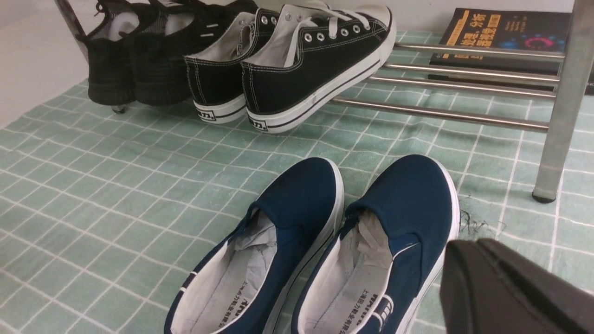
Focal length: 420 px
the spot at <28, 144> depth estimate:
703 millimetres
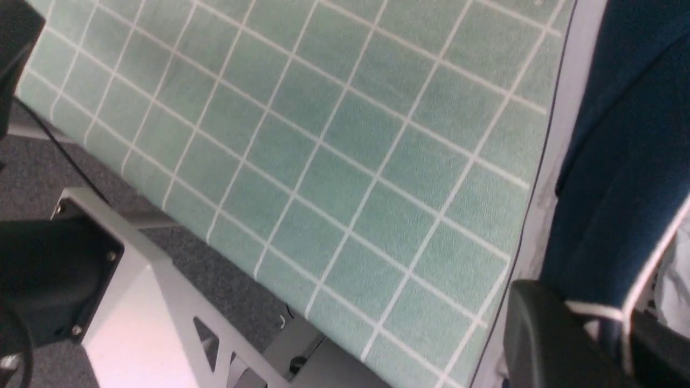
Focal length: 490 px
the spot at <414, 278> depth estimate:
311 millimetres
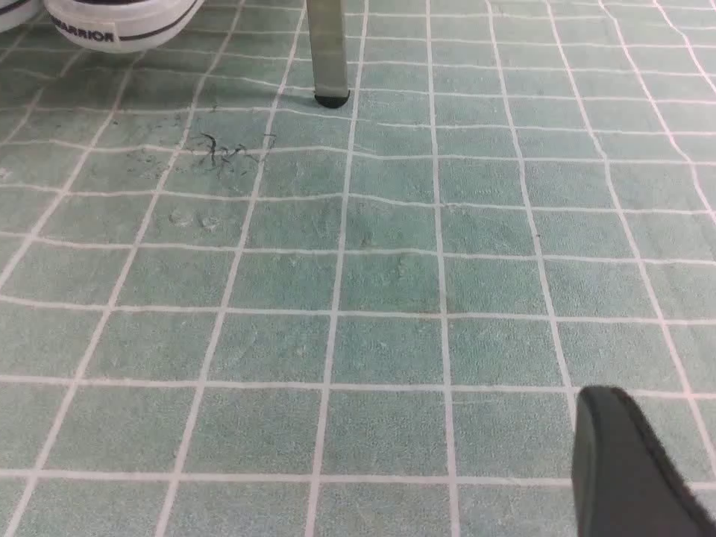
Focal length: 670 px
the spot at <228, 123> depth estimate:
402 millimetres
